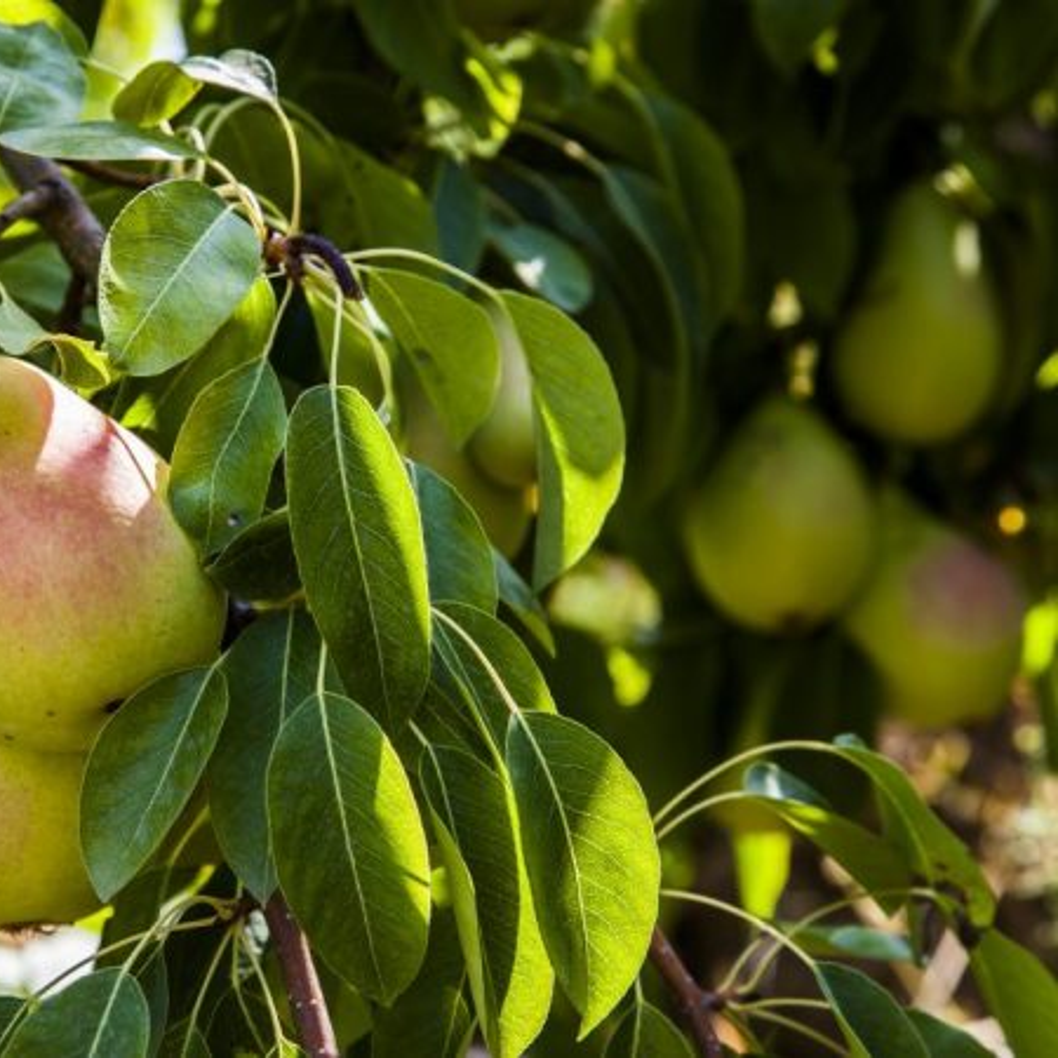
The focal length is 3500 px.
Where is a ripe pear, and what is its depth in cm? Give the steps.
Location: (55, 570)
Opposite edges: (41, 372), (64, 748)
Size in pixels = √((64 − 41)² + (748 − 372)²) = 377 px
Physical size ≈ 8.5 cm
Depth = focal length × physical size ÷ size in pixels = 3500 × 8.5 ÷ 377 = 78.9 cm
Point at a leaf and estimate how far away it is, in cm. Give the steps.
Location: (360, 548)
Opposite edges: (323, 386), (398, 722)
Size in pixels = √((398 − 323)² + (722 − 386)²) = 344 px
Physical size ≈ 7.6 cm
Depth = focal length × physical size ÷ size in pixels = 3500 × 7.6 ÷ 344 = 77.3 cm
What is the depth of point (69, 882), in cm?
83.5
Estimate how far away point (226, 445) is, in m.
0.808
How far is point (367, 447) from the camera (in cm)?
78.8
